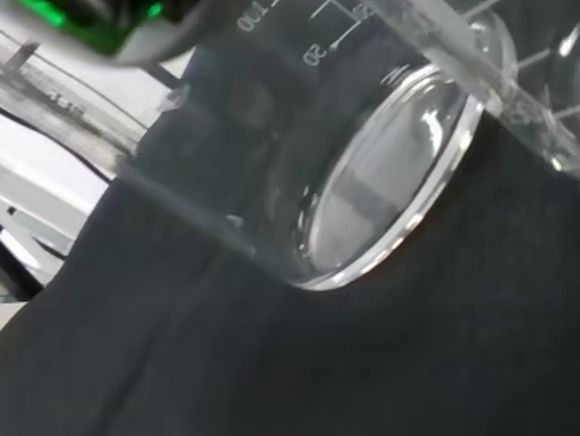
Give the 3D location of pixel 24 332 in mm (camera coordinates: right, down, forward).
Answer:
(-117, 50, 447)

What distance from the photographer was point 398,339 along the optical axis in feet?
0.522

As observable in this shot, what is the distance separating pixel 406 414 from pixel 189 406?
0.088 m

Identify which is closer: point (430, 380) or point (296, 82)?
point (430, 380)

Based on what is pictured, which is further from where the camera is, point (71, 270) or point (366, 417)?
point (71, 270)

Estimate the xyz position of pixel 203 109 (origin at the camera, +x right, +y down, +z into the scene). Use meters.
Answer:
(-0.018, -0.023, 0.206)

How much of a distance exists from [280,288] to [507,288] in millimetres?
83

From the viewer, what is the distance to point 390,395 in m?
0.152

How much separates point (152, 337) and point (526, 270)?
0.159 metres

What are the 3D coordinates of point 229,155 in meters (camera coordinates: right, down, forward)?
(-0.013, -0.013, 0.208)

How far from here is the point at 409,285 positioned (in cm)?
16.6

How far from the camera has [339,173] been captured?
0.216 meters

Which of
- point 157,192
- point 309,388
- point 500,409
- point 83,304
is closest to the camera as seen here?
point 500,409

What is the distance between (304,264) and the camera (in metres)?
0.202

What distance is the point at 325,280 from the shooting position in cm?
19.1

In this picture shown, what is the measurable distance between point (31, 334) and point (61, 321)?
0.045 m

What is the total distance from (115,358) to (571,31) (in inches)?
7.87

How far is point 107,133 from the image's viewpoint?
0.634 feet

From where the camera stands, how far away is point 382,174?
0.197m

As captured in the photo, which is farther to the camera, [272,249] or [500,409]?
[272,249]

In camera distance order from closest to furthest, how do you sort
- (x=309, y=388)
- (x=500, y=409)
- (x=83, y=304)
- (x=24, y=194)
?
(x=500, y=409)
(x=309, y=388)
(x=83, y=304)
(x=24, y=194)

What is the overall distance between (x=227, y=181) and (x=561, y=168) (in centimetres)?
8.2

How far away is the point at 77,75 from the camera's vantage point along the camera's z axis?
0.620ft
